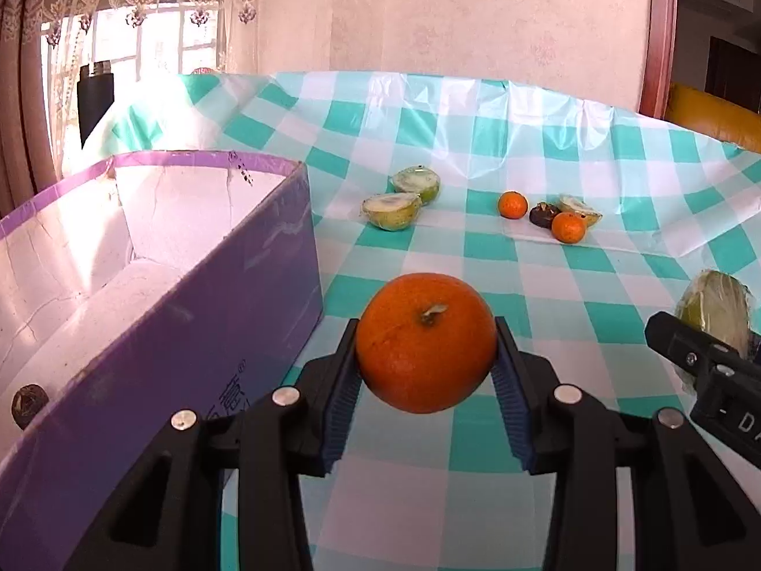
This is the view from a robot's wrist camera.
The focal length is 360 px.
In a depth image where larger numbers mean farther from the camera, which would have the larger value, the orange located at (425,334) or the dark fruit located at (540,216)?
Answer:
The dark fruit
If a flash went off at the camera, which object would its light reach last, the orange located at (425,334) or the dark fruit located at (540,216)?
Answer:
The dark fruit
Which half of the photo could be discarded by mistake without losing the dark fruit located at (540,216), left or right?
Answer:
Left
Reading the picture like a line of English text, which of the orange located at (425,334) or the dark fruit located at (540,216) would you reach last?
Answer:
The dark fruit
